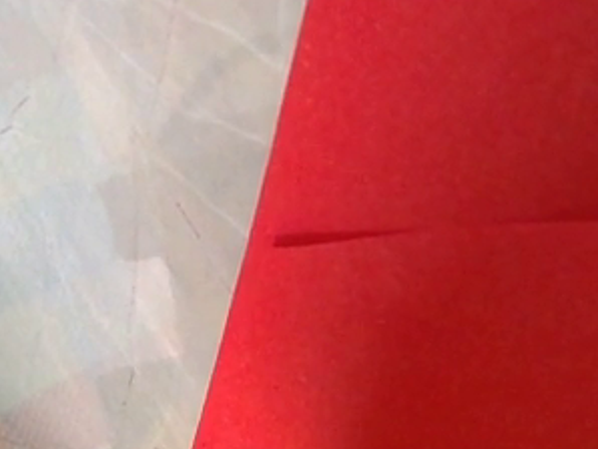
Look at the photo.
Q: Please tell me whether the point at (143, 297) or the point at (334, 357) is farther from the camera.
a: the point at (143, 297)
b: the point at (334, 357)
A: a
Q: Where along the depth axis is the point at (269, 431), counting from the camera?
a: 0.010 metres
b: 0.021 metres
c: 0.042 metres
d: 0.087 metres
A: d
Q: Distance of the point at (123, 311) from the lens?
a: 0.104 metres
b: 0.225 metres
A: a
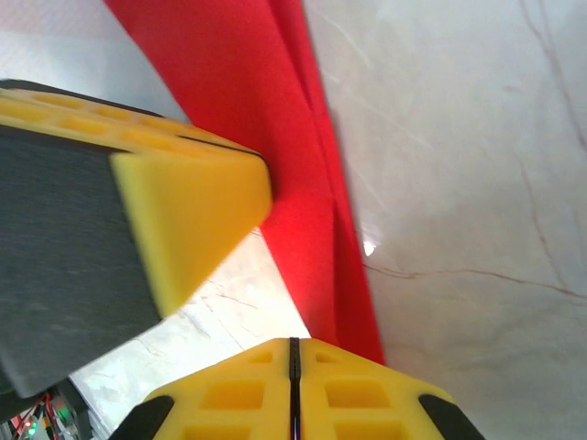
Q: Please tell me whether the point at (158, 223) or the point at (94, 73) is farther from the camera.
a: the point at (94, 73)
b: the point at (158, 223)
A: a
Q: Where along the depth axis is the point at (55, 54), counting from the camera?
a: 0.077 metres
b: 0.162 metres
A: b
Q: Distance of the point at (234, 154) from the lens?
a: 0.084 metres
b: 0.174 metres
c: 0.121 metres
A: a
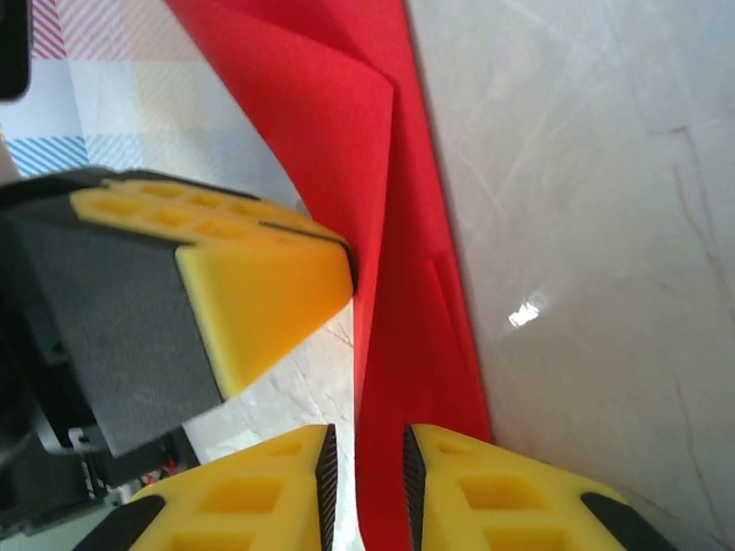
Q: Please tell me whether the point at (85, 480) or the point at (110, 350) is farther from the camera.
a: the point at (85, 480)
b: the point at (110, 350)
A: a
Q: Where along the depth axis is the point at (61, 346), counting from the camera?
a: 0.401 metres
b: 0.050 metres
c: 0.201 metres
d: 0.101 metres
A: d
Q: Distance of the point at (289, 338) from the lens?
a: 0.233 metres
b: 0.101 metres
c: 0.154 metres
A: b
